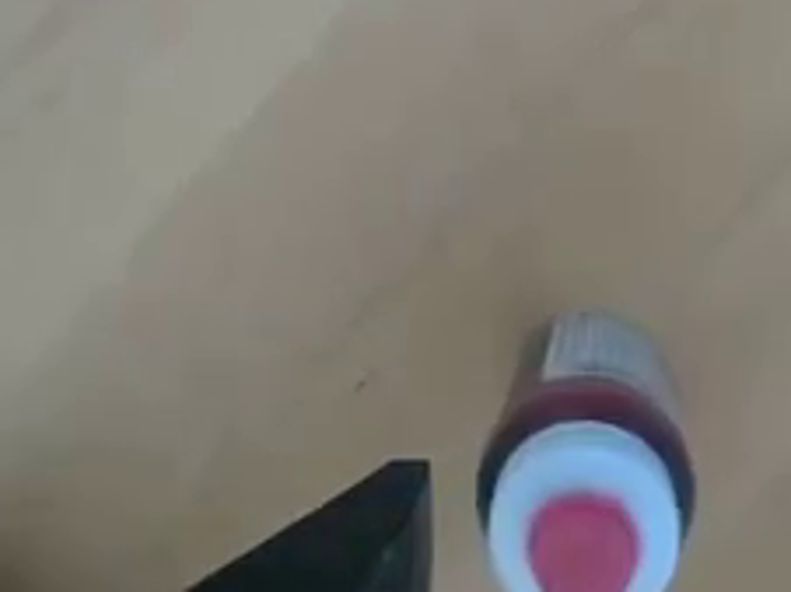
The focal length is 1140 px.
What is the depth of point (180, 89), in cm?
24.6
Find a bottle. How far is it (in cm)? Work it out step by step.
Location: (582, 467)
Edges: (481, 472), (691, 472)
Apparent size = 691 − 481 = 210 px
True size ≈ 3.1 cm
Distance from the camera = focal length × true size ÷ apparent size = 1140 × 3.1 ÷ 210 = 16.8 cm
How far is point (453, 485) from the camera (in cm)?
25.8
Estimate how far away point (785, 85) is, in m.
0.24
